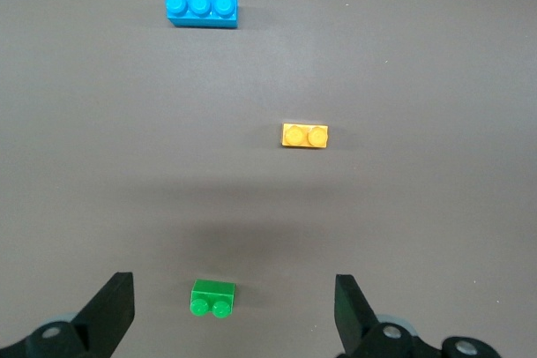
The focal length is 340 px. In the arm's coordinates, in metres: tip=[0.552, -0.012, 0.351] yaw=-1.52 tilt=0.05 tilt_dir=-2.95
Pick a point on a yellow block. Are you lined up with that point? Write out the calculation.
Yellow block: pixel (307, 136)
Spot straight below the gripper: (249, 161)
Gap right in the picture ≈ 0.082 m
Gap up in the picture ≈ 0.041 m
Picture right, in the arm's axes = (cos(yaw), sin(yaw)) = (cos(-1.52), sin(-1.52)) = (0.051, -0.999)
Picture up, in the arm's axes = (-sin(yaw), cos(yaw)) = (0.999, 0.051)
Move = gap right * picture right + gap up * picture up = 0.082 * (0.051, -0.999) + 0.041 * (0.999, 0.051) = (0.045, -0.080) m
New position = tip + move = (0.552, -0.012) + (0.045, -0.080) = (0.597, -0.092) m
Distance to move = sqrt(0.045^2 + (-0.080)^2) = 0.092 m
Lined up (within 0.02 m)? 0.092 >= 0.02, so no
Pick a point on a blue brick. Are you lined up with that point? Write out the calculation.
Blue brick: pixel (200, 11)
Spot straight below the gripper: (249, 161)
Gap right in the picture ≈ -0.059 m
Gap up in the picture ≈ 0.209 m
Picture right, in the arm's axes = (cos(yaw), sin(yaw)) = (cos(-1.52), sin(-1.52)) = (0.051, -0.999)
Picture up, in the arm's axes = (-sin(yaw), cos(yaw)) = (0.999, 0.051)
Move = gap right * picture right + gap up * picture up = -0.059 * (0.051, -0.999) + 0.209 * (0.999, 0.051) = (0.206, 0.070) m
New position = tip + move = (0.552, -0.012) + (0.206, 0.070) = (0.758, 0.058) m
Distance to move = sqrt(0.206^2 + 0.070^2) = 0.218 m
Lined up (within 0.02 m)? 0.218 >= 0.02, so no
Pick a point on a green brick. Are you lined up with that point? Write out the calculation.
Green brick: pixel (213, 298)
Spot straight below the gripper: (249, 161)
Gap right in the picture ≈ -0.055 m
Gap up in the picture ≈ -0.195 m
Picture right, in the arm's axes = (cos(yaw), sin(yaw)) = (cos(-1.52), sin(-1.52)) = (0.051, -0.999)
Picture up, in the arm's axes = (-sin(yaw), cos(yaw)) = (0.999, 0.051)
Move = gap right * picture right + gap up * picture up = -0.055 * (0.051, -0.999) + (-0.195) * (0.999, 0.051) = (-0.198, 0.045) m
New position = tip + move = (0.552, -0.012) + (-0.198, 0.045) = (0.354, 0.033) m
Distance to move = sqrt((-0.198)^2 + 0.045^2) = 0.203 m
Lined up (within 0.02 m)? 0.203 >= 0.02, so no
